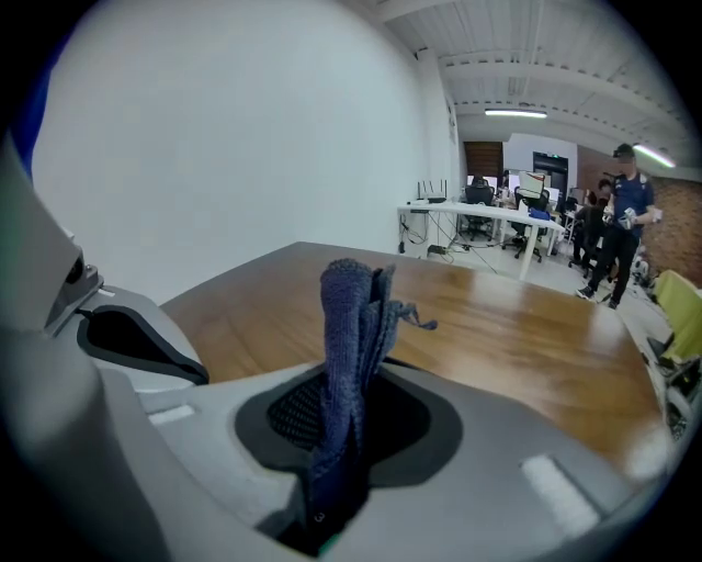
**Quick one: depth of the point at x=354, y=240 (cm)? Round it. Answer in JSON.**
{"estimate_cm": 105}

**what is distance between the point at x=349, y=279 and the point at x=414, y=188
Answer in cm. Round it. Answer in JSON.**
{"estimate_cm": 182}

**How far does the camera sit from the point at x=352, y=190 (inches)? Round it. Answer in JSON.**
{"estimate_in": 36}

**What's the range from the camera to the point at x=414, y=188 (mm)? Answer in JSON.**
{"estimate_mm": 1518}

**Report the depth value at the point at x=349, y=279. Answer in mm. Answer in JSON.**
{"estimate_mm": 85}

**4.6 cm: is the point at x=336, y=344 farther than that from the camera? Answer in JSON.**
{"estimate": true}

